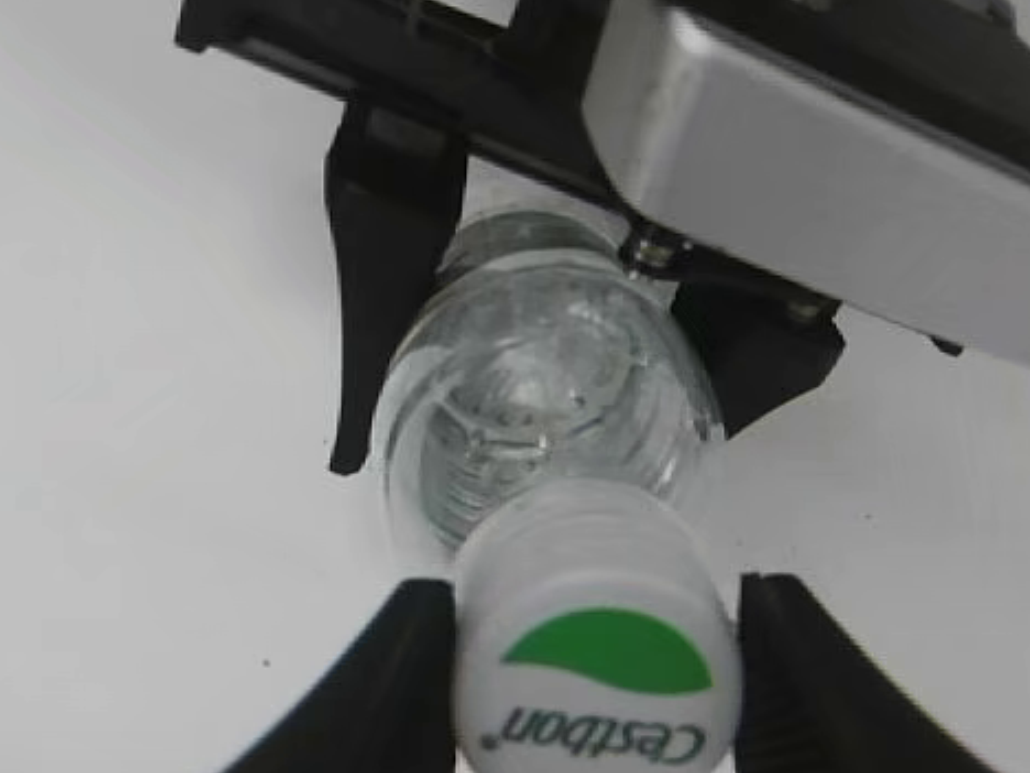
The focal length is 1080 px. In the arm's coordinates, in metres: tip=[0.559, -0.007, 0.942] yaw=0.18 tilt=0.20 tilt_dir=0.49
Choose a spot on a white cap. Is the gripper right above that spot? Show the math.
White cap: pixel (597, 677)
Going straight down, the gripper lands at: (600, 661)
Error right in the picture ≈ -0.003 m
Error up in the picture ≈ 0.006 m
Picture right, in the arm's axes = (cos(yaw), sin(yaw)) = (cos(0.18), sin(0.18)) = (0.984, 0.179)
Picture up, in the arm's axes = (-sin(yaw), cos(yaw)) = (-0.179, 0.984)
Move = error right * picture right + error up * picture up = -0.003 * (0.984, 0.179) + 0.006 * (-0.179, 0.984) = (-0.004, 0.005) m
Target = tip + move = (0.559, -0.007) + (-0.004, 0.005) = (0.555, -0.002) m
Distance to move = sqrt((-0.004)^2 + 0.005^2) = 0.006 m
Lined up (within 0.02 m)? 0.006 < 0.02, so yes
